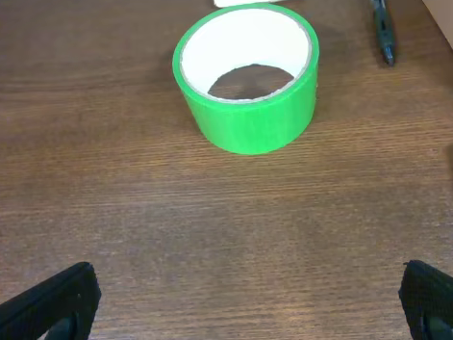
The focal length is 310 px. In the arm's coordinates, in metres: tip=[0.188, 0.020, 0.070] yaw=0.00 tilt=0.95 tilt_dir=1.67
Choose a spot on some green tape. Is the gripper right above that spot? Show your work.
Green tape: pixel (249, 35)
Where the gripper would land: (271, 301)
Gap right in the image ≈ -0.010 m
Gap up in the image ≈ 0.173 m
Image right, in the arm's axes = (cos(yaw), sin(yaw)) = (cos(0.00), sin(0.00)) = (1.000, 0.000)
Image up, in the arm's axes = (-sin(yaw), cos(yaw)) = (0.000, 1.000)
Move = gap right × image right + gap up × image up = -0.010 × (1.000, 0.000) + 0.173 × (0.000, 1.000) = (-0.010, 0.173) m
Target = tip + move = (0.188, 0.020) + (-0.010, 0.173) = (0.178, 0.193) m
Distance to move = √((-0.010)² + 0.173²) = 0.173 m
Lined up (within 0.02 m)? 0.173 ≥ 0.02, so no
